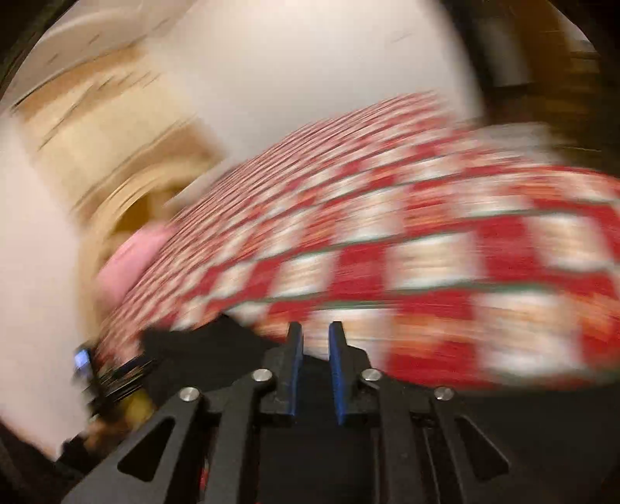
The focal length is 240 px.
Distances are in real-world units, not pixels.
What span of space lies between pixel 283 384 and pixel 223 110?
8.610 ft

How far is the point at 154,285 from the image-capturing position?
739 mm

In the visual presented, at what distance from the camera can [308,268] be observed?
1.188 ft

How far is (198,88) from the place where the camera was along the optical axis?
67.44 inches

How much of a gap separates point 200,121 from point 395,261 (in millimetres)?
2543

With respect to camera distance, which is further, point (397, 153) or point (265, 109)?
point (265, 109)

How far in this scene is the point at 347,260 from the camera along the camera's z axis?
327 mm

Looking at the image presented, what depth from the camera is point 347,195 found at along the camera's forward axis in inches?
17.95

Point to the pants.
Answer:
(202, 349)

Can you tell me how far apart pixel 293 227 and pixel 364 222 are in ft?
0.528

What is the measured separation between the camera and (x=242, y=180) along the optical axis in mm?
1059

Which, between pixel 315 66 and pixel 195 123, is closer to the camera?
pixel 315 66

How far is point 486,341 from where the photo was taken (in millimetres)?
152

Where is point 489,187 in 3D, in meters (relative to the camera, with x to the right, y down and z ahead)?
(0.259, -0.116, 0.264)

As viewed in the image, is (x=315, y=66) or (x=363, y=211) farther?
(x=315, y=66)

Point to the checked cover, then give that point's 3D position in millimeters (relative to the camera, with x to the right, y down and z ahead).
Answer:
(426, 252), at (133, -16, 256)

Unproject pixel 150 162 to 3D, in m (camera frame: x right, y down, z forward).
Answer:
(-1.378, -0.884, 1.534)

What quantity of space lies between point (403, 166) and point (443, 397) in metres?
0.466

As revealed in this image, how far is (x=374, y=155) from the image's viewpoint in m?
0.533
